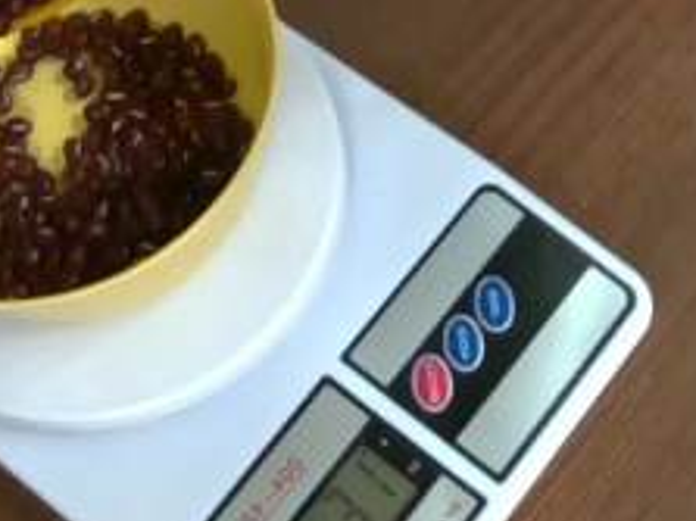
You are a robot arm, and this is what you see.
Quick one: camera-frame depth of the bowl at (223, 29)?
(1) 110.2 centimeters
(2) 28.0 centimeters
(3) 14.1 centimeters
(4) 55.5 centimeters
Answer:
(2)
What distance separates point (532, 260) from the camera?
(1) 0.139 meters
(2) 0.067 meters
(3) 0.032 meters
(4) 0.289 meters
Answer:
(4)
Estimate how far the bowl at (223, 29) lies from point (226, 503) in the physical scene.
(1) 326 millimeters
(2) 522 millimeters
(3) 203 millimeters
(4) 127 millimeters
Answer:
(4)
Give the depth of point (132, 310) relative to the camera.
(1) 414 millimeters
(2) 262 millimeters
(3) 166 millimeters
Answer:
(2)
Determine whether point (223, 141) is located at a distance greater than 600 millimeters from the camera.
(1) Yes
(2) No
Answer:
(2)
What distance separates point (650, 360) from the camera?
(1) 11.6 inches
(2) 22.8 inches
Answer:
(1)
